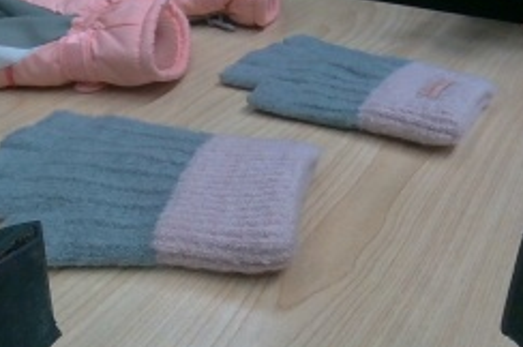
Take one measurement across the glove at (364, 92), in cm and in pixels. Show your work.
True size ≈ 15.0 cm
Endpoints: (237, 63), (477, 118)
Apparent size = √((477 - 237)² + (118 - 63)²) = 246 px
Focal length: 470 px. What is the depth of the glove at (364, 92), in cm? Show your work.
Distance = focal length × true size / apparent size = 470 × 15.0 / 246 = 28.7 cm
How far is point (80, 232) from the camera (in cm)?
18.3
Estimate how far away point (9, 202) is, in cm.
20.1
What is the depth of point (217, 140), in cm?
22.6
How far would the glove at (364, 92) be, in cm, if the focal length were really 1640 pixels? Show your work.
Distance = focal length × true size / apparent size = 1640 × 15.0 / 246 = 100.0 cm
